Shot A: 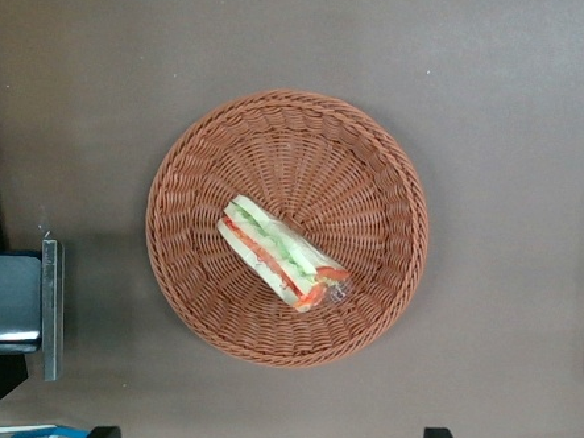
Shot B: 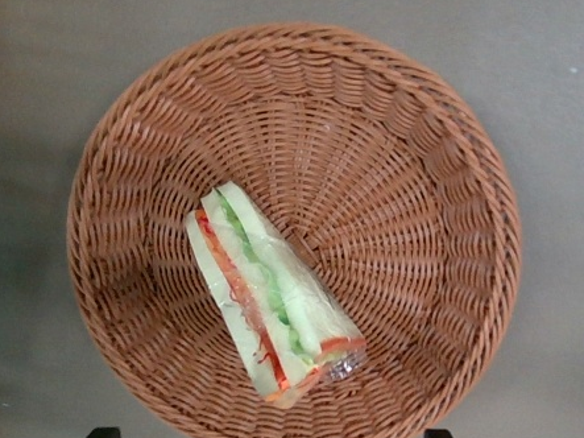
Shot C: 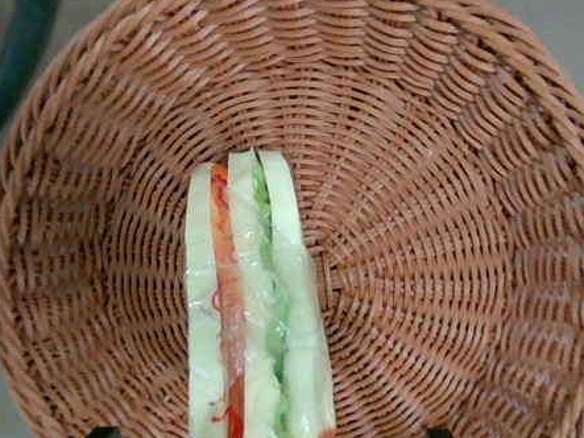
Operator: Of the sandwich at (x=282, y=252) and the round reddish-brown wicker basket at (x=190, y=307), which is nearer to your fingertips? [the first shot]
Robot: The answer is the sandwich.
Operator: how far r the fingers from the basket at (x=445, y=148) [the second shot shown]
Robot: 21.6 cm, roughly.
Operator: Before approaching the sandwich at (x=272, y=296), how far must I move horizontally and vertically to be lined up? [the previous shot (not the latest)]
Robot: The offset is 1.1 cm to the left and 1.7 cm up.
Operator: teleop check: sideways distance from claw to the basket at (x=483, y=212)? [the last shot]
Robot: 9.7 cm to the right.
